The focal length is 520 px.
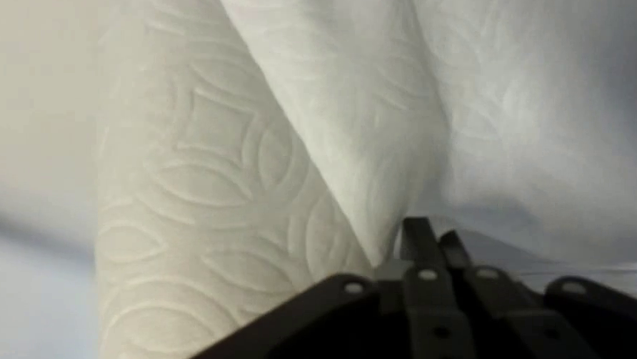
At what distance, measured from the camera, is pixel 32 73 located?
1.212 feet

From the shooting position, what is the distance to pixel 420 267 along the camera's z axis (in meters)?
0.128

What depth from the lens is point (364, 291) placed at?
11.7 cm

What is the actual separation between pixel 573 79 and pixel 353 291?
11.9cm

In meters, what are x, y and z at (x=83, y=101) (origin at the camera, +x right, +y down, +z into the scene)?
(-0.172, -0.057, 0.390)

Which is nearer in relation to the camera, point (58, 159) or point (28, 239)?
point (58, 159)

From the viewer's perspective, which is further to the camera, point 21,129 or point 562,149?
point 21,129

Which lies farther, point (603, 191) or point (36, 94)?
point (36, 94)

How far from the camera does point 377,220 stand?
0.171 meters

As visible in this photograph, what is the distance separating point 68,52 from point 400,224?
0.288 metres

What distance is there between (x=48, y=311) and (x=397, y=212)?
0.612 m

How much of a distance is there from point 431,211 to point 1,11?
0.994ft

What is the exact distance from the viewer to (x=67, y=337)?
2.312ft

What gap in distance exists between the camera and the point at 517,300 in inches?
4.53

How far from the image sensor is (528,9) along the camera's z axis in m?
0.183

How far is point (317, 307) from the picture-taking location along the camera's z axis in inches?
4.36

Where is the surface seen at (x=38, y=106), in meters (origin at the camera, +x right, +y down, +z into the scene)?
(-0.205, -0.054, 0.392)

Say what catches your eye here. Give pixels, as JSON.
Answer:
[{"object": "embossed roll", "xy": [191, 239]}]
